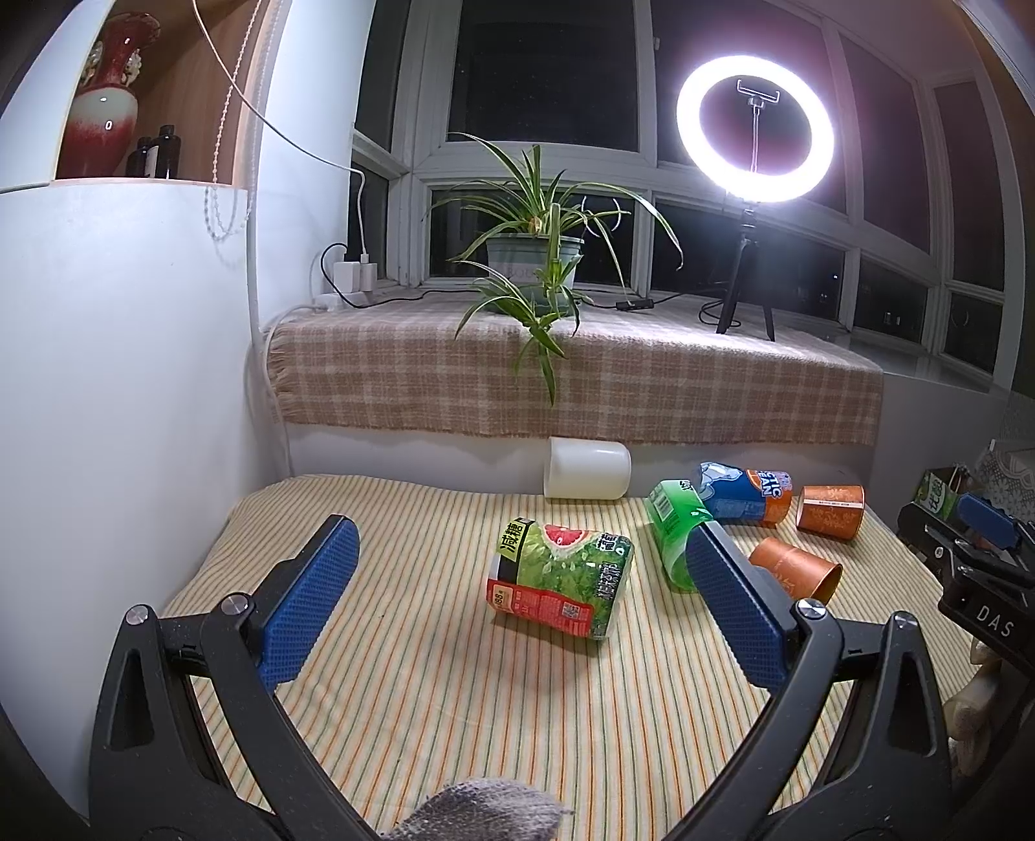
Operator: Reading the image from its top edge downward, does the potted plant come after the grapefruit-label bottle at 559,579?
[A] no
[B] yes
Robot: A
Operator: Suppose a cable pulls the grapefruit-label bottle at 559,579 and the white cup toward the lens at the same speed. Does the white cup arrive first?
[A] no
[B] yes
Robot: A
